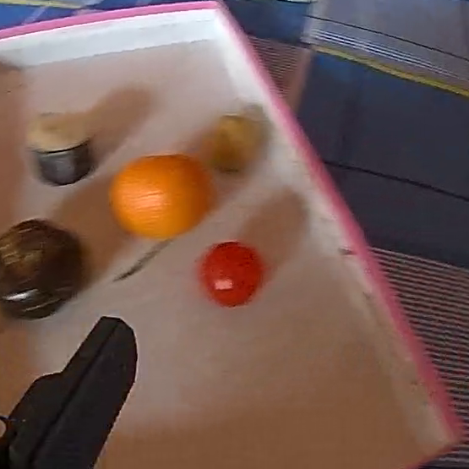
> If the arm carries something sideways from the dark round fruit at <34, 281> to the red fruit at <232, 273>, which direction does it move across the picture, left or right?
right
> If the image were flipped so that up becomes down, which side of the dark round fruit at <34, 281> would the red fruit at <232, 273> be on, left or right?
right
